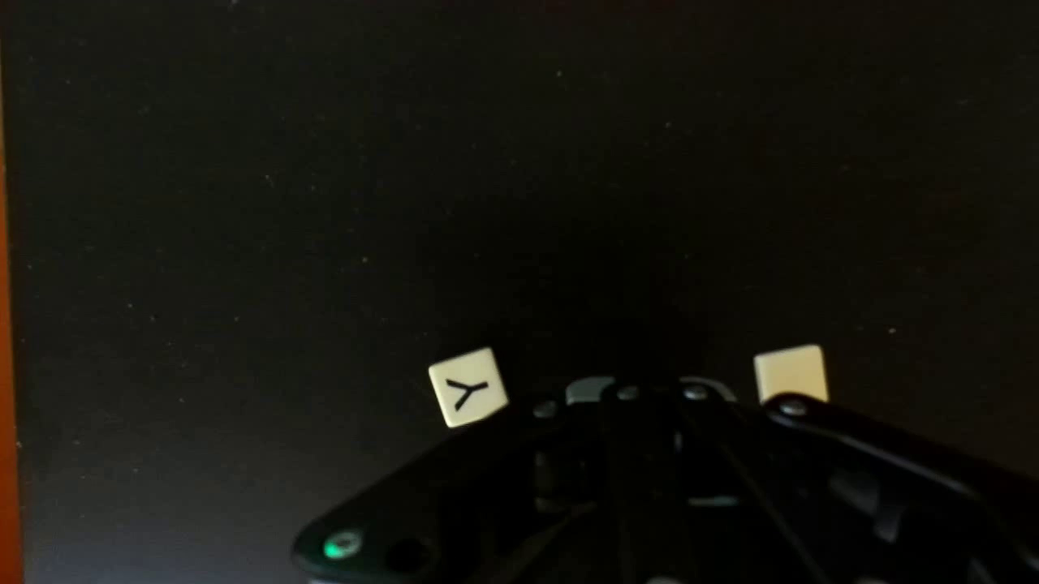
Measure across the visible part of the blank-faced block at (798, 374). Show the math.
Physical size ≈ 2.1 cm
Opposite edges: (756, 381), (825, 371)
Size in the image = sqrt((825 - 756)^2 + (381 - 371)^2) = 70 px
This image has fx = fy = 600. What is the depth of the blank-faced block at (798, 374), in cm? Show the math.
Depth = focal length * physical size / size in the image = 600 * 2.1 / 70 = 18.0 cm
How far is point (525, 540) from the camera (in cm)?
11.6
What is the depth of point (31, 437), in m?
0.17
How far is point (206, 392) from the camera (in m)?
0.17
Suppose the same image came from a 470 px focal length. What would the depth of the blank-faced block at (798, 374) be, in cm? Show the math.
Depth = focal length * physical size / size in the image = 470 * 2.1 / 70 = 14.1 cm
